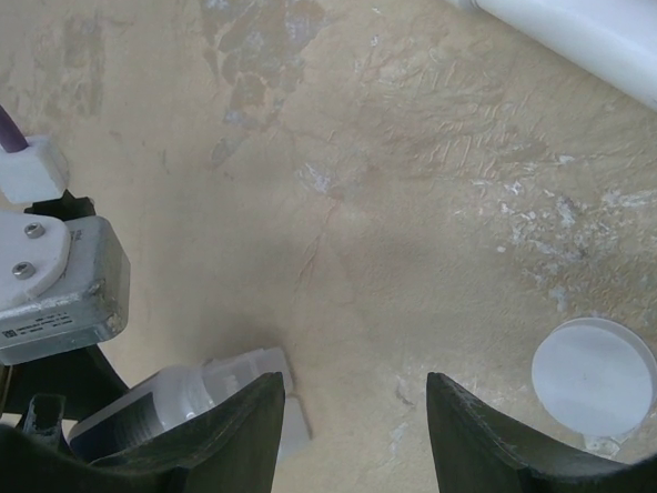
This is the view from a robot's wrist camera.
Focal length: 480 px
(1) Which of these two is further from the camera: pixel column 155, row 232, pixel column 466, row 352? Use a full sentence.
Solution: Measured from the camera, the farther of pixel column 155, row 232 and pixel column 466, row 352 is pixel column 155, row 232.
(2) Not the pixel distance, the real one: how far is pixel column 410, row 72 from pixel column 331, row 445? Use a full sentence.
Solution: A straight line from pixel column 410, row 72 to pixel column 331, row 445 would be 7.5 inches long.
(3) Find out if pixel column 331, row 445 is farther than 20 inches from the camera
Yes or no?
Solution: no
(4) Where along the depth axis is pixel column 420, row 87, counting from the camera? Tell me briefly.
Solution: Pixel column 420, row 87 is at a depth of 8.0 inches.
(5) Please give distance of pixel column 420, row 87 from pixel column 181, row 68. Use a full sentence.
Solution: As the crow flies, pixel column 420, row 87 to pixel column 181, row 68 is 7.1 inches.
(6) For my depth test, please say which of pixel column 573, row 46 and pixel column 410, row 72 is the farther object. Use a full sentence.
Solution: Measured from the camera, the farther of pixel column 573, row 46 and pixel column 410, row 72 is pixel column 410, row 72.
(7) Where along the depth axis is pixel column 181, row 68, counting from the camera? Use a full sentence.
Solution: Seen from the camera, pixel column 181, row 68 lies at a depth of 12.4 inches.
